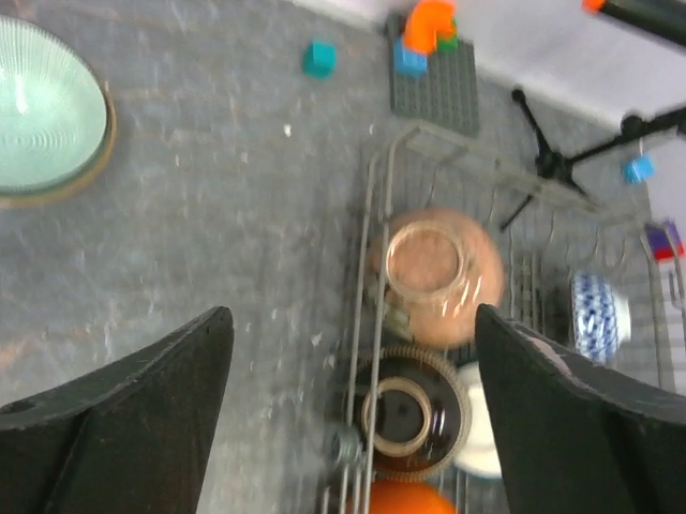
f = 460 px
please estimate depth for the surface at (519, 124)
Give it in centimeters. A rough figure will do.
Approx. 62 centimeters
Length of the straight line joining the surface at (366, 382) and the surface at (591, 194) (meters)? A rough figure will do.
Approx. 0.50 meters
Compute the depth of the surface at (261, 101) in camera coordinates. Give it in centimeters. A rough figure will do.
Approx. 45 centimeters
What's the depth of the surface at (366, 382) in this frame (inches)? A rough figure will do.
Approx. 15 inches
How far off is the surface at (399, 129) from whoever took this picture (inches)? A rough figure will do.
Approx. 21 inches
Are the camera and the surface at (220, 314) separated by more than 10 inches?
No
